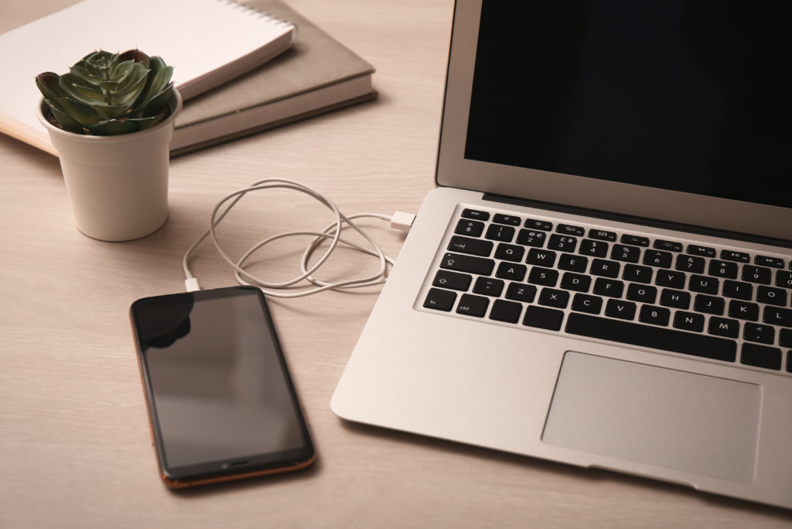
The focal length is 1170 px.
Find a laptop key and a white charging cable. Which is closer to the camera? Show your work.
Laptop key: pixel (652, 336), depth ≈ 63.0 cm
White charging cable: pixel (318, 238), depth ≈ 71.9 cm
Compare the depths: 63.0 < 71.9
Answer: laptop key
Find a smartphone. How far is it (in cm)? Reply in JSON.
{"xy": [217, 388], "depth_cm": 60.0}
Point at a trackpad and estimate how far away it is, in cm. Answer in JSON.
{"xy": [656, 417], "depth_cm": 59.5}
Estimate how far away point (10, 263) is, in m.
0.693
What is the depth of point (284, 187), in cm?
76.5
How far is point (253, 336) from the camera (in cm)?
63.6
